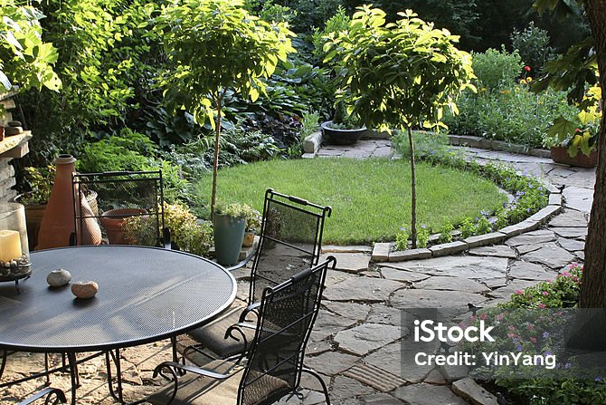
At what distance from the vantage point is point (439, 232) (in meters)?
6.89

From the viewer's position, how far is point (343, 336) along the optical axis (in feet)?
16.2

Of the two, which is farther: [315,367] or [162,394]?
[315,367]

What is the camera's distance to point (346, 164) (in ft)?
31.5

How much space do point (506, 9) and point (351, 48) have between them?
8549 millimetres

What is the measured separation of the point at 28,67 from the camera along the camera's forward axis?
5.25 metres

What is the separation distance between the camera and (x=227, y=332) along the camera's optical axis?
3.84m

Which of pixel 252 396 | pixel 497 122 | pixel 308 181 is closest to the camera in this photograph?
pixel 252 396

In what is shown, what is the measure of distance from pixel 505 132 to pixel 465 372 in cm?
685

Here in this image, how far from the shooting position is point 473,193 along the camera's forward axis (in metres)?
8.19

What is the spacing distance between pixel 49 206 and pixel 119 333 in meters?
2.68

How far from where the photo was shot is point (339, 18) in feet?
39.5

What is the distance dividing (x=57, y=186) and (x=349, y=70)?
2390 mm

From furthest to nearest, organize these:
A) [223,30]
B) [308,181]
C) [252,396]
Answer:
[308,181] → [223,30] → [252,396]

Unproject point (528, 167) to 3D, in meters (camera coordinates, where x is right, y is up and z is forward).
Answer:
(2.75, 0.43, 9.49)

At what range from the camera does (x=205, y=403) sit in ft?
10.5

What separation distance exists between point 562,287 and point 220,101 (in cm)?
292

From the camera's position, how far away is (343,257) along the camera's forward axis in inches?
250

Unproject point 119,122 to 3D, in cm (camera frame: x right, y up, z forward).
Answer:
(-218, 95, 937)

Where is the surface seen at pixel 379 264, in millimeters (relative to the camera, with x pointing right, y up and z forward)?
(616, -496, 6251)

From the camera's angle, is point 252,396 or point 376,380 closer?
point 252,396

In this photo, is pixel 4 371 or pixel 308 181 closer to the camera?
pixel 4 371

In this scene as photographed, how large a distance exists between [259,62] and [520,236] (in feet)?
9.38
